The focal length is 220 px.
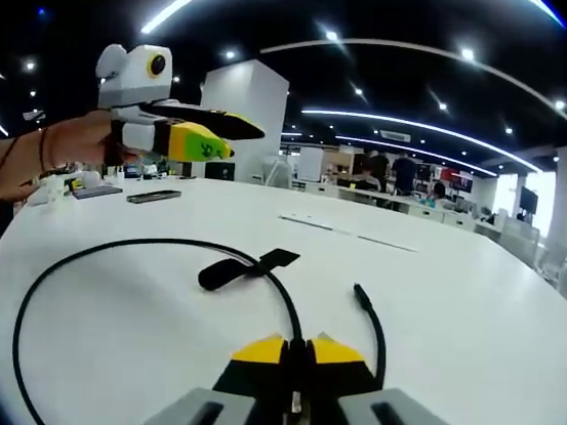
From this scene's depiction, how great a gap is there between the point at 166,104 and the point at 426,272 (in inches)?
15.13

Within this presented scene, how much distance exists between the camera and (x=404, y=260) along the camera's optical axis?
0.29 m

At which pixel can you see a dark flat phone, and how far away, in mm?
(153, 197), 520 mm

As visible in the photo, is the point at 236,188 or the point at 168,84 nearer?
the point at 168,84

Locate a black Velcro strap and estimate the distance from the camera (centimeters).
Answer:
(241,269), 17.8 centimeters

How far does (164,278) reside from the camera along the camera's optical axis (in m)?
0.17

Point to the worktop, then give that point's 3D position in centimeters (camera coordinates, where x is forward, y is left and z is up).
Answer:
(456, 311), at (15.0, -17.7, -9.6)

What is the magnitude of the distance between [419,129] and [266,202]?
18.916 ft

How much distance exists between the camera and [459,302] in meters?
0.17

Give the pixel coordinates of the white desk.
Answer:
(477, 311)

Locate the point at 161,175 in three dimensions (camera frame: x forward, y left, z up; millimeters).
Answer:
(1227, 786, 255)

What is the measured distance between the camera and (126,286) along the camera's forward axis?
14.6 cm

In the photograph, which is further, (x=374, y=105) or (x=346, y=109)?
(x=346, y=109)

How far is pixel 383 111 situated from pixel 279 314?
5397 mm

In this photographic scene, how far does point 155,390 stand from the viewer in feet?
0.21

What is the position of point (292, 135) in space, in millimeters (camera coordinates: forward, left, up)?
(5686, -234, 2123)

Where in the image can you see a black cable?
(85,252)

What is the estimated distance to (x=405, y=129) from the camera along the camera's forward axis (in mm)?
4904

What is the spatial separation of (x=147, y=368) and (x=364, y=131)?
256.05 inches

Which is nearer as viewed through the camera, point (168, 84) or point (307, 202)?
point (168, 84)

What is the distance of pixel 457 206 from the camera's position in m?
2.34

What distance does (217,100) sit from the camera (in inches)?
115.81
